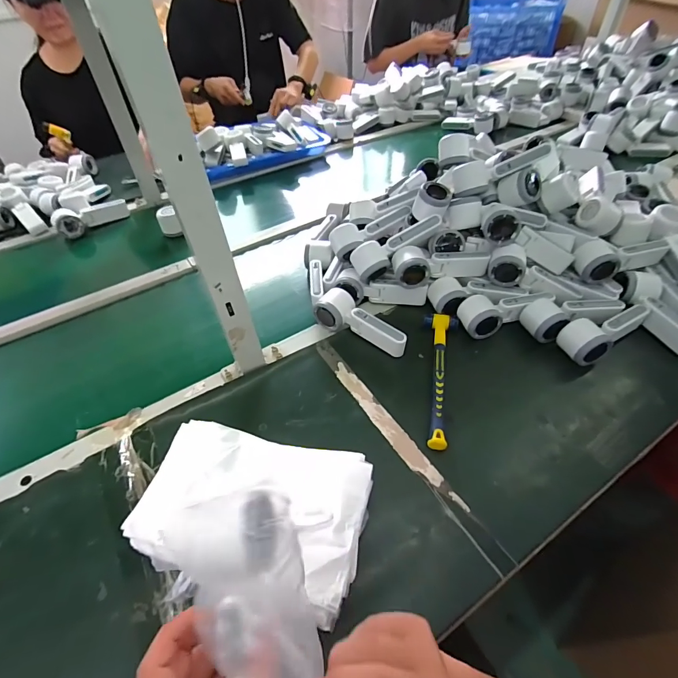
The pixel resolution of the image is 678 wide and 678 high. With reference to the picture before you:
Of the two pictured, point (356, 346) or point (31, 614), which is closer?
point (31, 614)

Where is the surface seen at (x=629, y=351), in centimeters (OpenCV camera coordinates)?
(45.7, 1.9, 59.2)

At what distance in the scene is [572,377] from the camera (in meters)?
0.59

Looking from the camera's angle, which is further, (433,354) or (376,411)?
(433,354)

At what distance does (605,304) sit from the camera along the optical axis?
2.019 ft

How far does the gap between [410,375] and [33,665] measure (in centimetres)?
54.2

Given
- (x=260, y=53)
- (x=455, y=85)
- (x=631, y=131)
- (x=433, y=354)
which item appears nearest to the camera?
(x=433, y=354)

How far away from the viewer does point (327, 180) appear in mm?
1167

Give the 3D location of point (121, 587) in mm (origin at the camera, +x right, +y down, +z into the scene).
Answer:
(-241, 274, 416)

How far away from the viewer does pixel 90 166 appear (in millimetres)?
1124

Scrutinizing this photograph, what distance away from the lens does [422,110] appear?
4.311 ft

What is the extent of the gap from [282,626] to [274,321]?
0.51m

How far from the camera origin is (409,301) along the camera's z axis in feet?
2.24

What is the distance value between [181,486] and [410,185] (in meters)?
0.63

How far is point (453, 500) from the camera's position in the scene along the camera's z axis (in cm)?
46.0

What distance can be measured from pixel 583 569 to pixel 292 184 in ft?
4.61

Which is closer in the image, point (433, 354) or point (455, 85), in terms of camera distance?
point (433, 354)

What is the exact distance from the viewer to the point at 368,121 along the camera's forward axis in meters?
1.30

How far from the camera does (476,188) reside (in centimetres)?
67.1

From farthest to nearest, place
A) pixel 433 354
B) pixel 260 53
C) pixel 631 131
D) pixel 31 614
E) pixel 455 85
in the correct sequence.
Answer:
pixel 260 53
pixel 455 85
pixel 631 131
pixel 433 354
pixel 31 614

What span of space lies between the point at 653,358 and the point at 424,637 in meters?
0.58

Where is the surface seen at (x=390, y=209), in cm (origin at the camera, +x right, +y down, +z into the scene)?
(10.0, -25.0, 72.7)

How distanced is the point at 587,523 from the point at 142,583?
1.17m
